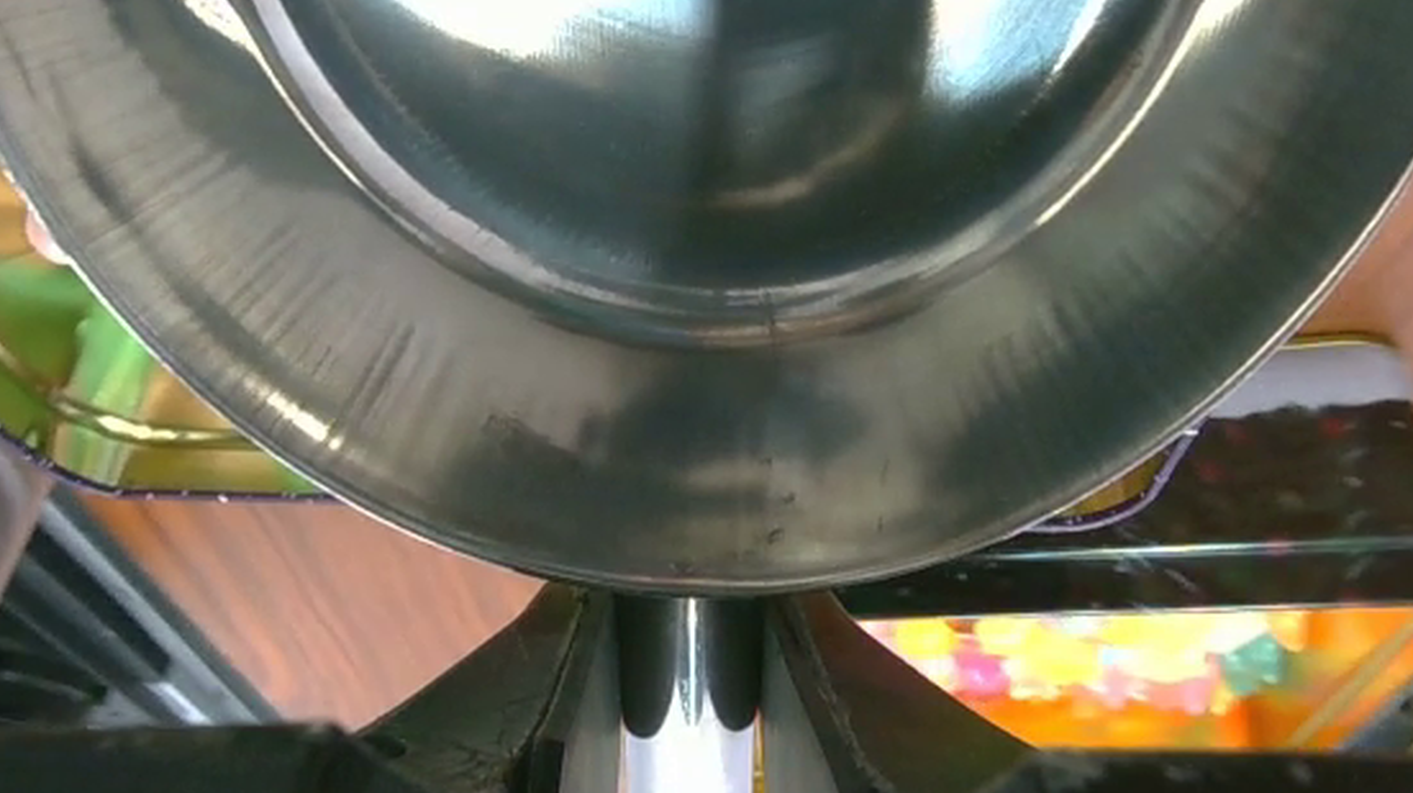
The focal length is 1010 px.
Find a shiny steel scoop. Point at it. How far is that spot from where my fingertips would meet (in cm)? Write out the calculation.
Where the fingertips would meet: at (693, 556), depth ≈ 14.9 cm
Shiny steel scoop: at (691, 198), depth ≈ 11.9 cm
Forward = object depth − fingertip depth = 11.9 − 14.9 = -3.0 cm
Right of the fingertips ≈ 0.0 cm
Down from the fingertips ≈ -4.6 cm
Total distance = √(forward² + right² + down²) = √((-3.0)² + 0.0² + (-4.6)²) = 5.5 cm
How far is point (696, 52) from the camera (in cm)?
11.4
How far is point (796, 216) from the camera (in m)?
0.120
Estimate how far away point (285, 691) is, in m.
0.447
